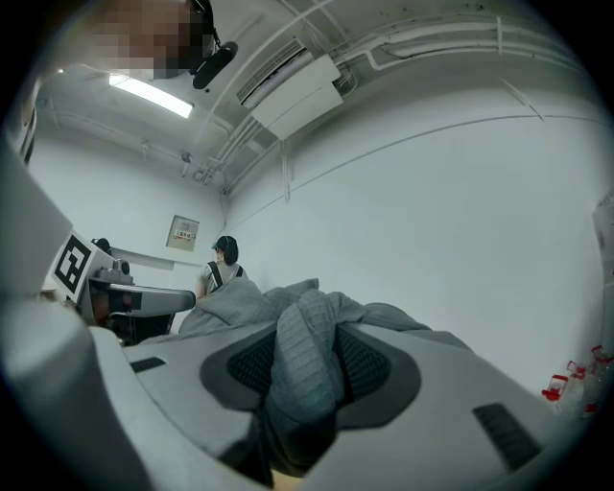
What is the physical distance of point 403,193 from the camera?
82.1 cm

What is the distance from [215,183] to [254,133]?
4.698ft

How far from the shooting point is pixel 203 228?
7.593 ft

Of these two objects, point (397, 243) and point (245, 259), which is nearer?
point (397, 243)

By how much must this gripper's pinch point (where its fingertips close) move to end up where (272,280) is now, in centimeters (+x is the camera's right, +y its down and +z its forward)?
(-35.9, 28.5, 129.3)

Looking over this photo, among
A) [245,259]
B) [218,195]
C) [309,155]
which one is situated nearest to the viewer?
[309,155]

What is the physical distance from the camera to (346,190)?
3.603 feet

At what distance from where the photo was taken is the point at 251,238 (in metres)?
1.83

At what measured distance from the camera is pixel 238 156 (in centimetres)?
212.5

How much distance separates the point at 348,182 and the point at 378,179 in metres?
0.24

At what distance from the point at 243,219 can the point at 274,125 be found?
1391mm

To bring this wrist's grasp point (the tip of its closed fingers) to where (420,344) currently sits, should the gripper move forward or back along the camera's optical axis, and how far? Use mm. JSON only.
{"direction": "back", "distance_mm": 46}

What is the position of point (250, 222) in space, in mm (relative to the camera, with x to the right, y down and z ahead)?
(-828, -335, 1945)

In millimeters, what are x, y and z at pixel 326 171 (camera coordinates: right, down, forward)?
(162, -717, 1275)

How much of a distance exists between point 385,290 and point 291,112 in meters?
1.91

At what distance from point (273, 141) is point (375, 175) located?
1906 mm

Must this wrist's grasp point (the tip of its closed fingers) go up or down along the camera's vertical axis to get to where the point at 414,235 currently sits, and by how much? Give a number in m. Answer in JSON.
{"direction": "up", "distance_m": 0.119}

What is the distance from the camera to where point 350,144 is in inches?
46.99

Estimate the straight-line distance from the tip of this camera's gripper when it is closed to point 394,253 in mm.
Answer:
856

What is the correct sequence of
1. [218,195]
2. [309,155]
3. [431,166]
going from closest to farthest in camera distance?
[431,166], [309,155], [218,195]

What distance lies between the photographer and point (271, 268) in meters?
1.46

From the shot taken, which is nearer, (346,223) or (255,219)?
(346,223)

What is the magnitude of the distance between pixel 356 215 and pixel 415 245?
0.45m

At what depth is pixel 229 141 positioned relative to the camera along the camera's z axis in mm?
1718

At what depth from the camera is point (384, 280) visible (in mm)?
792

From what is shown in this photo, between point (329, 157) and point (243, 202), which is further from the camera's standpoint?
point (243, 202)

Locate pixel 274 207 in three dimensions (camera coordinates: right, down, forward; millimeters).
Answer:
(-412, -464, 1658)
